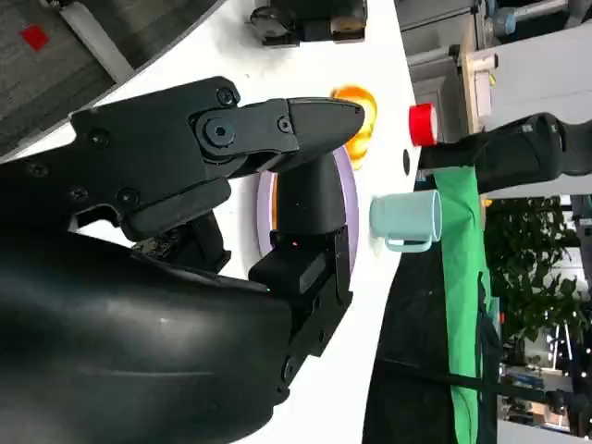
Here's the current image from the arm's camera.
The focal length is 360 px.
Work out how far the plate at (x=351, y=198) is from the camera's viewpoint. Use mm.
432
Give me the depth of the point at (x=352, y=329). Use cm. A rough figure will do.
49
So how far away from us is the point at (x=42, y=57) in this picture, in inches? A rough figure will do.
30
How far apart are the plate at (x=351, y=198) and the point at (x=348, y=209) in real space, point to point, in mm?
14
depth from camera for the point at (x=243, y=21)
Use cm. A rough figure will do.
30
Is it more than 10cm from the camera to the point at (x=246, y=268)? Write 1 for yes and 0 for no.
1
